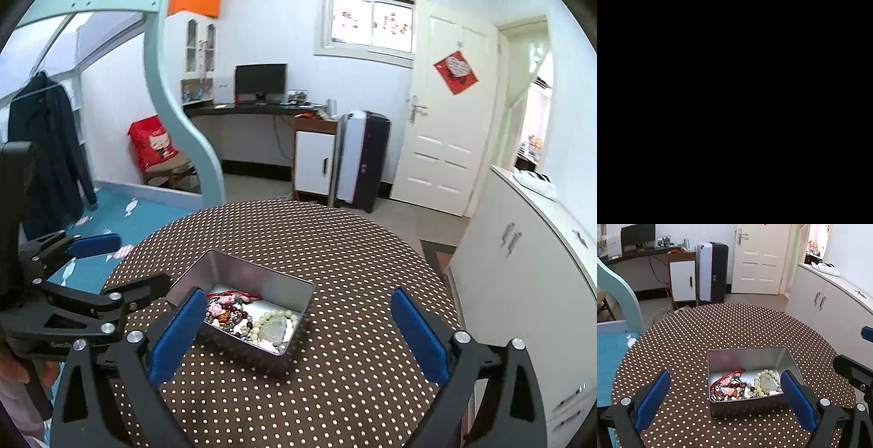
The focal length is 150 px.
the surface at <716, 361> distance from viewpoint (meters): 0.25
spatial distance the metal tin seen at <750, 361> to the jewelry seen at <742, 386> (meters): 0.05
more remote of the surface at <668, 233> and the jewelry seen at <742, 386>: surface at <668, 233>
the metal tin seen at <750, 361> camera depth (meters): 0.27
farther from viewpoint the surface at <759, 384> vs the dotted table seen at <725, 329>: dotted table seen at <725, 329>
viewer distance to the surface at <799, 301> (meters): 1.22
the surface at <755, 314> depth (from camera) (meters): 0.46
